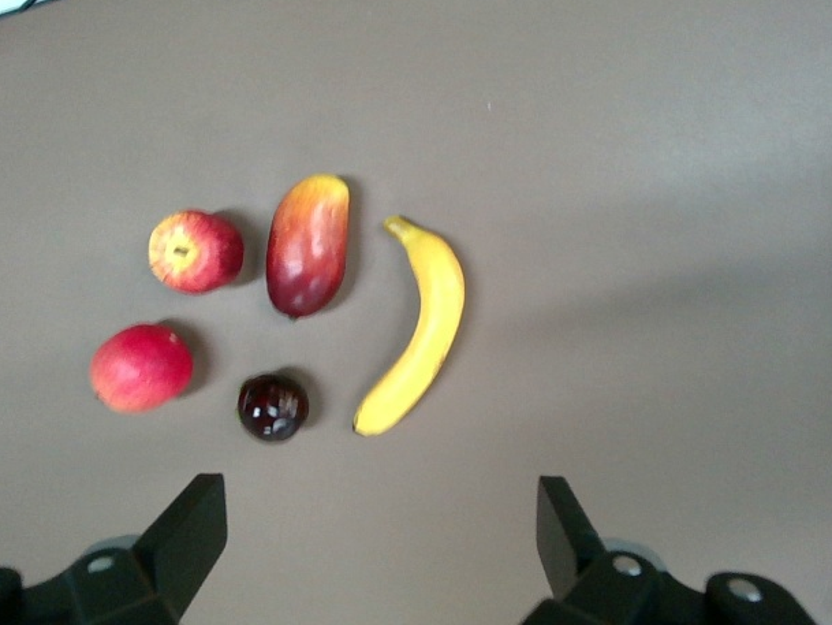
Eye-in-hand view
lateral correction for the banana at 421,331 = right
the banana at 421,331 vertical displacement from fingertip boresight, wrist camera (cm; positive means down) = -1.4
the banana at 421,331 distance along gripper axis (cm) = 27.6
